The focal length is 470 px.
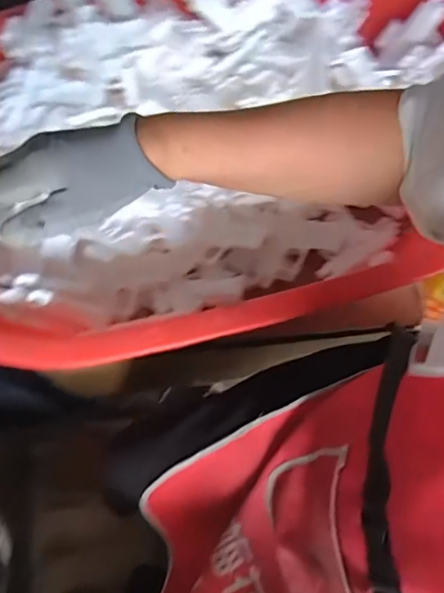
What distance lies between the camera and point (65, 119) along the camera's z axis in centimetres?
68.9

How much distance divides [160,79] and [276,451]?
0.580 m

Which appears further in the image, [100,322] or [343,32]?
[343,32]

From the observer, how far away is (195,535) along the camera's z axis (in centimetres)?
54.7

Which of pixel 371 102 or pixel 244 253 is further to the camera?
pixel 244 253

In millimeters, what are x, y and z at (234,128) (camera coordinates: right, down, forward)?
(9, -121, 345)

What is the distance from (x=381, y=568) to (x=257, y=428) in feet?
0.696

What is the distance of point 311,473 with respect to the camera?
0.461m

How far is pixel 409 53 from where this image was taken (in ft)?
2.641

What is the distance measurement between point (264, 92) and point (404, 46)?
259 millimetres

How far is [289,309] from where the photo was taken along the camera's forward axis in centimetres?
58.1

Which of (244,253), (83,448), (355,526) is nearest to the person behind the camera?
(355,526)

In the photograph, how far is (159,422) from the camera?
1087mm

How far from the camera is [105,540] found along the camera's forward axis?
0.956 m

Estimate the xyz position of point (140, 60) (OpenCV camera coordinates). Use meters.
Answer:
(-0.125, -0.358, 0.728)

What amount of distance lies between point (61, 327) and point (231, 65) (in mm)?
499

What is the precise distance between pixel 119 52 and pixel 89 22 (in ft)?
0.183

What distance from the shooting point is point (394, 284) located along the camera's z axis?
596 mm

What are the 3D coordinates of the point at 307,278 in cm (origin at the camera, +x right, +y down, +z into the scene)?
(13.2, -2.7, 73.1)

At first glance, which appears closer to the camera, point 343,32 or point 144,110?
point 144,110

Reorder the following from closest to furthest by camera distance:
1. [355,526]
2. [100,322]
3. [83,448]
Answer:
[355,526] → [100,322] → [83,448]

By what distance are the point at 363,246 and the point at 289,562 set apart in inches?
18.92

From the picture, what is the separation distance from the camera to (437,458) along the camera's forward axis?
9.80 inches
